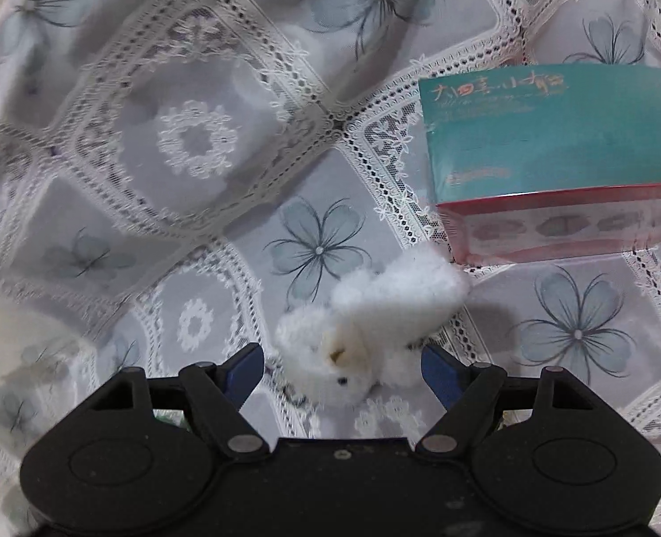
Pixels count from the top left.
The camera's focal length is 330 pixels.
> Could you tell me how far apart the teal-and-red box @ column 554, row 153 and pixel column 177, row 392 really are? Answer in a sentence.
Measured in 3D, the distance from the teal-and-red box @ column 554, row 153 to pixel column 177, row 392 is 0.140 m.
> farther from camera: pixel column 177, row 392 or pixel column 79, row 380? Answer in a sentence.
As for pixel column 177, row 392 and pixel column 79, row 380, the farther away is pixel column 79, row 380.
> How far away does the teal-and-red box @ column 554, row 153 sit from the point where this was shot? Answer in a sentence.
The camera is separated from the teal-and-red box @ column 554, row 153 by 0.089 m.
> depth from camera for pixel column 406, row 242
Answer in a sentence.
The estimated depth of pixel column 406, row 242 from the camera is 0.204 m.
> What's the distance to pixel column 107, row 430 from the camera position? Answer in a sentence.
The distance between the camera and pixel column 107, row 430 comes out to 0.052 m.
> What distance is pixel column 317, row 44 from the camera at? Answer in a sentence.
Seen from the camera, pixel column 317, row 44 lies at a depth of 0.137 m.
> distance from camera to pixel column 564, row 366? Answer in a sentence.
Pixel column 564, row 366 is at a depth of 0.142 m.
